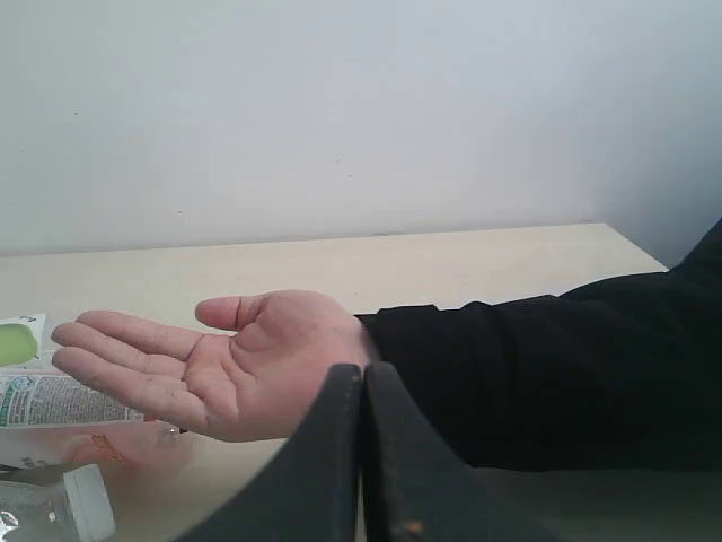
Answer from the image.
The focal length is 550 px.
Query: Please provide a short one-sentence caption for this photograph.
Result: An open hand extends palm up over a pale table beside several items at the left edge.
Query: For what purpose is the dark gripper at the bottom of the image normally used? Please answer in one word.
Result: Grasping
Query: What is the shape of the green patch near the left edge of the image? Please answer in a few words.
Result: Rounded, with curved corners
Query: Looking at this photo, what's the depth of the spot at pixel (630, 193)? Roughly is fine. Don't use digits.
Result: Seventy-five centimetres
